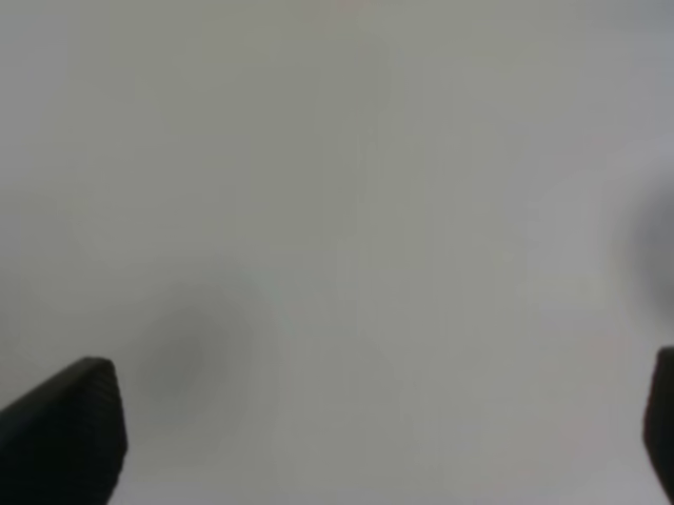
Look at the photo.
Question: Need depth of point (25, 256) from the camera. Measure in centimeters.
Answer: 24.3 centimetres

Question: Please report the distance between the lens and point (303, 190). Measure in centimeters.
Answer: 25.4 centimetres

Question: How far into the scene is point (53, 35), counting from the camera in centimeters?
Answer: 27.7 centimetres

